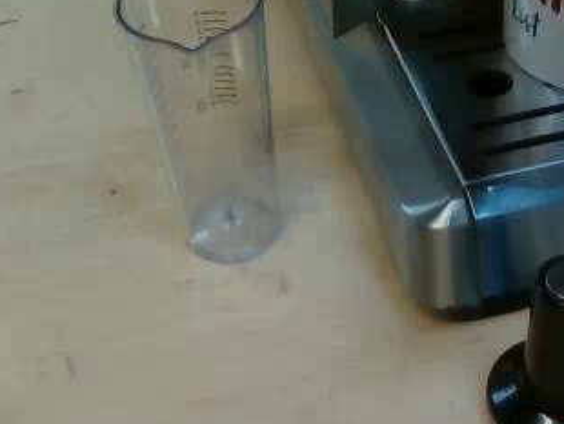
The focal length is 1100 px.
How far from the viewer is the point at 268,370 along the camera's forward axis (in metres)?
0.41

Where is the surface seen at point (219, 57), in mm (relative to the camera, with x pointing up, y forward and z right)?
(52, 381, -21)

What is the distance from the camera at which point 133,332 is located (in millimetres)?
433

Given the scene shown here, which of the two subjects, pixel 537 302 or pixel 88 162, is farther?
pixel 88 162

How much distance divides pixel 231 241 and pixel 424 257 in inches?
3.49

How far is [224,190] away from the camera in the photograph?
43.0 centimetres

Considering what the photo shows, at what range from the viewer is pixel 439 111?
16.72 inches

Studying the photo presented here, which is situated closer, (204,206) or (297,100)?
(204,206)

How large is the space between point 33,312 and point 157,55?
0.13 m

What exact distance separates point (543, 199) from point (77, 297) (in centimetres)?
18.9

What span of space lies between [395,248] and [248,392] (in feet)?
0.26

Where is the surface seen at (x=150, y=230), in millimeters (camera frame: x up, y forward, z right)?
(-8, 474, -56)

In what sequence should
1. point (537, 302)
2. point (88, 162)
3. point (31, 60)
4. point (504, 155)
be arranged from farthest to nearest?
point (31, 60) → point (88, 162) → point (504, 155) → point (537, 302)

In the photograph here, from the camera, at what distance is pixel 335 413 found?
395mm

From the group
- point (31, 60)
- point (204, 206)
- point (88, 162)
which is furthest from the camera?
point (31, 60)

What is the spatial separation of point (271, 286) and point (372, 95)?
3.40 inches

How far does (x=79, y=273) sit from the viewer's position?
1.509ft

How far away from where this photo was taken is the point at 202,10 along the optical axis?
0.41 m

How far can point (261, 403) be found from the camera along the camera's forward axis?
0.40m

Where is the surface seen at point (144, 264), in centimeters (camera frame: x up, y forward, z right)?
(-2.2, 46.0, -5.7)

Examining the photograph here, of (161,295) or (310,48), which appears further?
(310,48)

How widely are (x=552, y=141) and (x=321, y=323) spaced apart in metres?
0.11

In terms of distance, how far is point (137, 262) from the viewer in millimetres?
461
